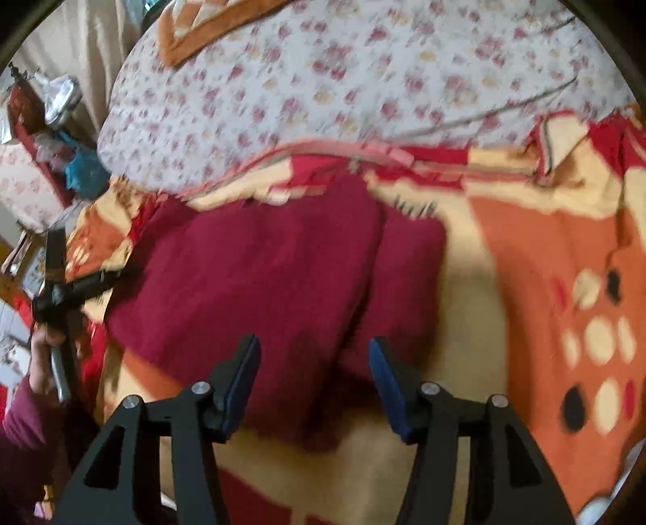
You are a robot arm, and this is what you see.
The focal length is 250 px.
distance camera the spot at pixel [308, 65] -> 281 millimetres
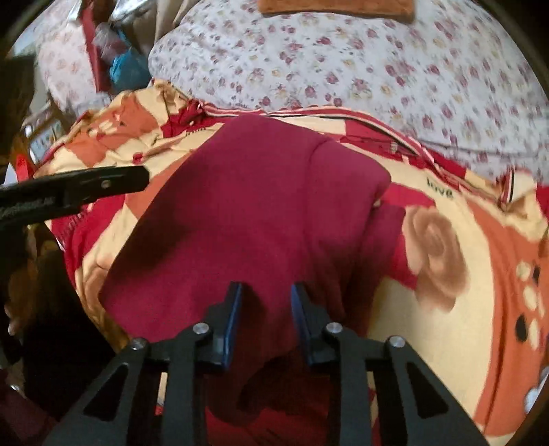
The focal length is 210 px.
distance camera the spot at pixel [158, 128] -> 467 millimetres
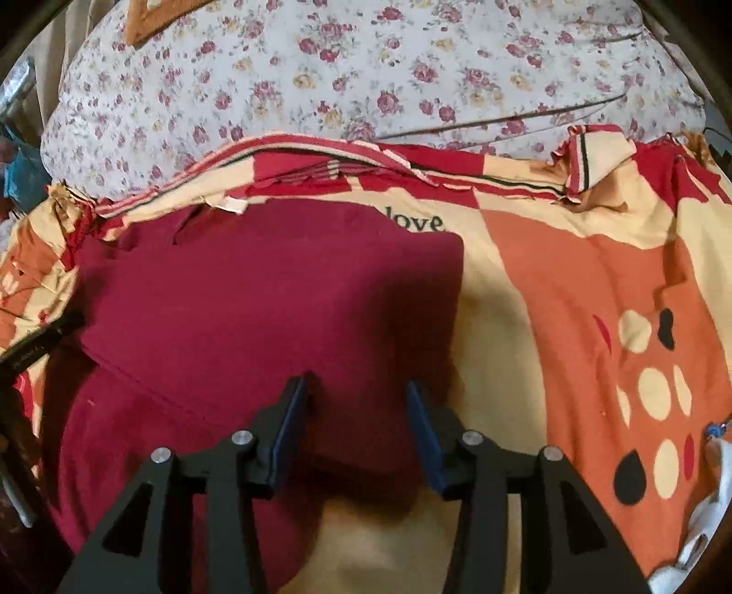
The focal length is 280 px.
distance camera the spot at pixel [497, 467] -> 61 millimetres
